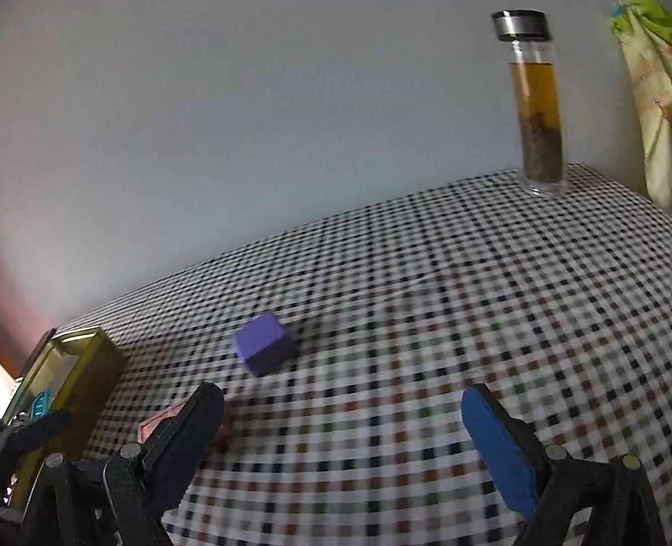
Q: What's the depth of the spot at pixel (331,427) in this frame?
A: 0.154 m from the camera.
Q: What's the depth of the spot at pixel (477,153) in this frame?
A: 0.350 m from the camera.
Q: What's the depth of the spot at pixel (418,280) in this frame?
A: 0.236 m from the camera.
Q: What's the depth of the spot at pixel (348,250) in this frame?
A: 0.307 m from the camera.
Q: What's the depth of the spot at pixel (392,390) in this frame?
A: 0.162 m from the camera.
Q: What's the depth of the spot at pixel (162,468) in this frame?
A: 0.059 m from the camera.
